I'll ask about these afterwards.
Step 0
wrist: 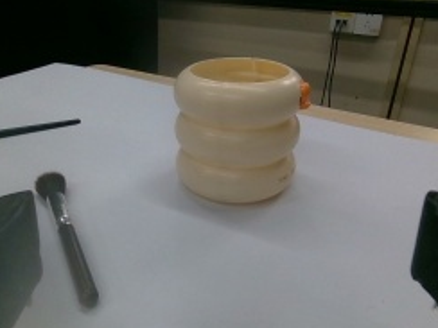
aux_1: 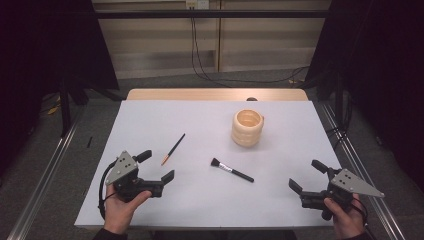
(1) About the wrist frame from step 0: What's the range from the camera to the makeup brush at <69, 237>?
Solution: 10.1 inches.
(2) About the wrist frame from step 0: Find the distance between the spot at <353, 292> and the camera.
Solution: 9.3 inches.
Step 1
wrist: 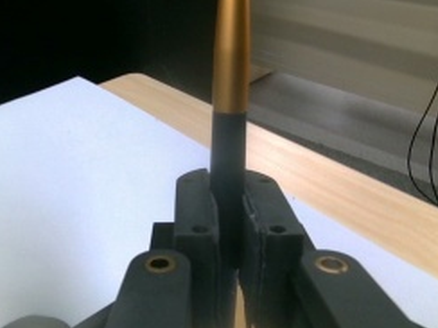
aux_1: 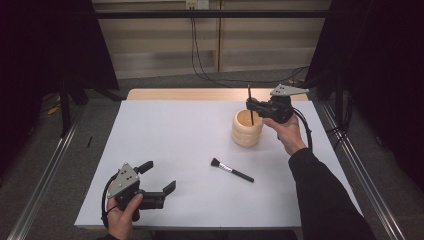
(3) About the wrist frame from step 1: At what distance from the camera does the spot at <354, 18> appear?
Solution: 53.2 inches.
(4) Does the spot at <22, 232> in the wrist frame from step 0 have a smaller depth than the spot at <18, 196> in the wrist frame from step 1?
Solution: Yep.
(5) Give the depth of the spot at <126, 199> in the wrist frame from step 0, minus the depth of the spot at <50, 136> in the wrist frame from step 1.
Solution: -4.8 inches.
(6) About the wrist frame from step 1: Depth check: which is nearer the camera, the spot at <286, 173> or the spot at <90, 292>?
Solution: The spot at <90, 292>.
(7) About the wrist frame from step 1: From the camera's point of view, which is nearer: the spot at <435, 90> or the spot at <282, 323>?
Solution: The spot at <282, 323>.
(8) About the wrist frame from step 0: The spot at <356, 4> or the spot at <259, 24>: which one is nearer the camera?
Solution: The spot at <356, 4>.
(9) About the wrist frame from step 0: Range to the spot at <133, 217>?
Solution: 11.7 inches.
